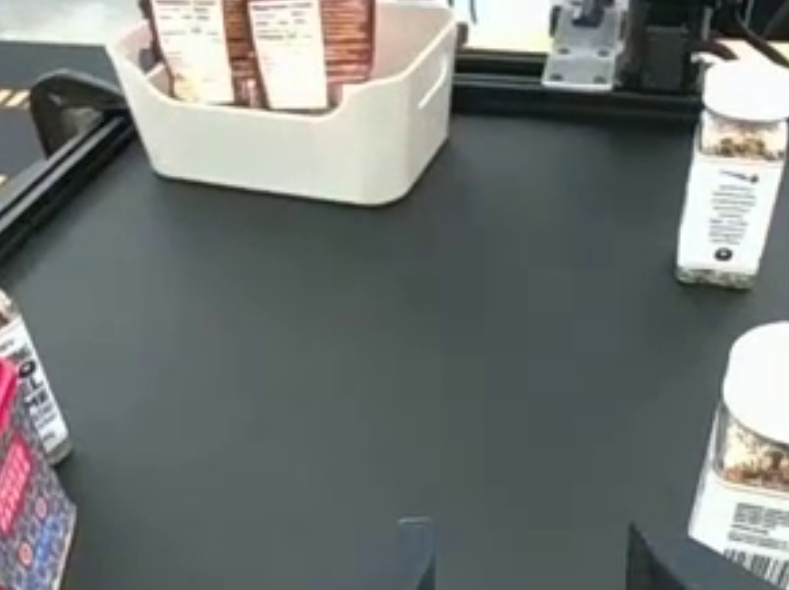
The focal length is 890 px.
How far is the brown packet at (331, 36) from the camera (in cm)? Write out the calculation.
True size ≈ 7.0 cm
Endpoints: (252, 41), (374, 34)
Size in the image = √((374 − 252)² + (41 − 34)²) = 122 px
Distance from the camera = focal length × true size / size in the image = 890 × 7.0 / 122 = 51.1 cm
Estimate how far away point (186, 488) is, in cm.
37.2
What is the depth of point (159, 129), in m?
0.546
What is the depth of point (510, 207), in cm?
54.0
